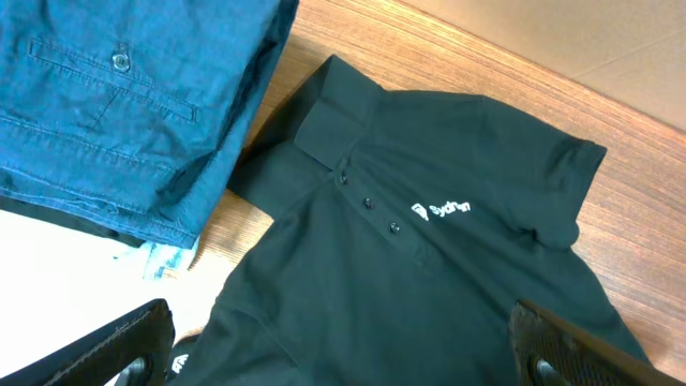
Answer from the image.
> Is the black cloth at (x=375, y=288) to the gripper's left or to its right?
right
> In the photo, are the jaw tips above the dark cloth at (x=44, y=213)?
nope
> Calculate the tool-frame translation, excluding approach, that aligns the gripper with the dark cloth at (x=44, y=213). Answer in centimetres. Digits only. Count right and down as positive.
[-26, 8]
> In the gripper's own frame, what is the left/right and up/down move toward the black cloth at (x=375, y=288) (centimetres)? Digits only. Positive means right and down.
[3, 17]
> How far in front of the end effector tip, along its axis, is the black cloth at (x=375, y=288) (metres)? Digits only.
0.21
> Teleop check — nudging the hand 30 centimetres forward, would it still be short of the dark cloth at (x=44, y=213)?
nope
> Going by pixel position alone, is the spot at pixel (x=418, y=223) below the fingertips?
nope
